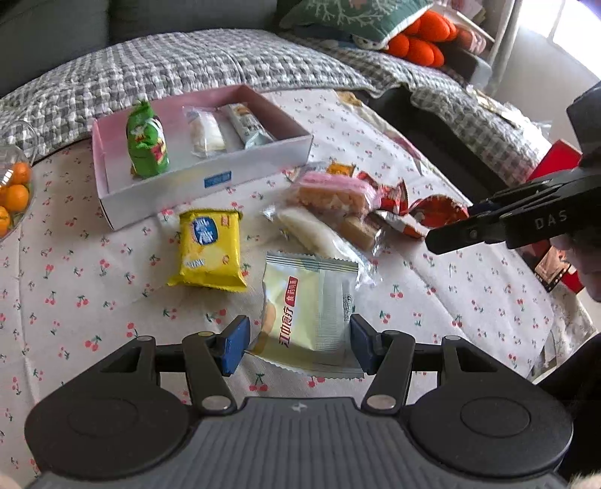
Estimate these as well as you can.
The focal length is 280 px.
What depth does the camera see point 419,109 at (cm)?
63.0 centimeters

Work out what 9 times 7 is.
63

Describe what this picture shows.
A black gripper reaches over a table with a cherry-patterned cloth, where wrapped snacks lie near an open pink box, with another gripper at the right and a sofa behind.

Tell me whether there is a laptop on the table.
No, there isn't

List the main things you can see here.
Snack packets, a pink box, oranges, a tablecloth, cushions, a sofa and robot grippers

